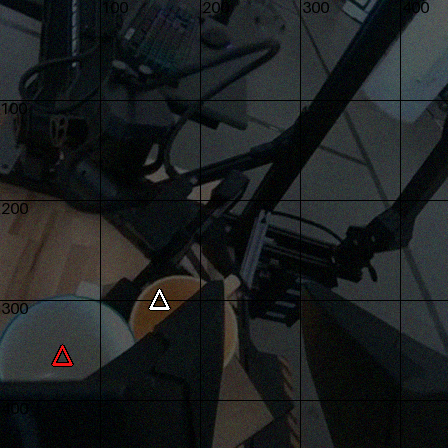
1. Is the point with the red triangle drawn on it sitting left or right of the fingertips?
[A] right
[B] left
B
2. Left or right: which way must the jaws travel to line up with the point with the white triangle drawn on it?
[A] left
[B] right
A
